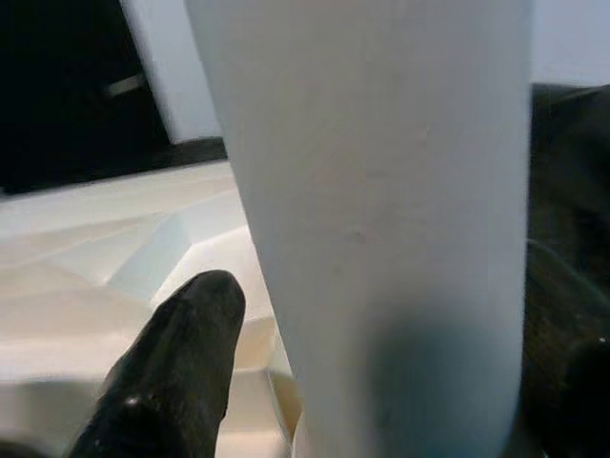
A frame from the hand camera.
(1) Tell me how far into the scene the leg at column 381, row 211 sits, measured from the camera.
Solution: roughly 0.054 meters
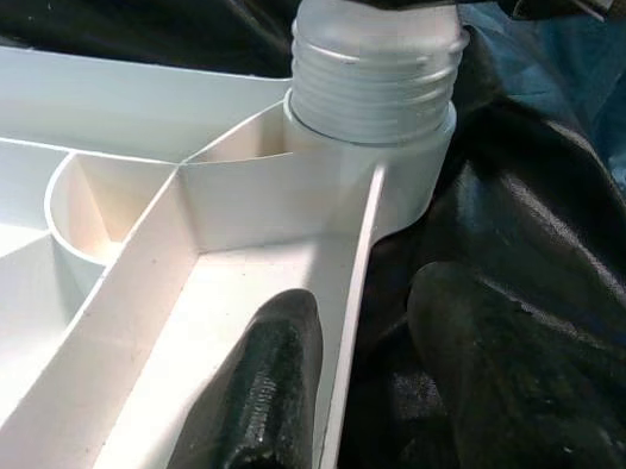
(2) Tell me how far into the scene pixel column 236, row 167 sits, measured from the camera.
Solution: roughly 0.159 meters
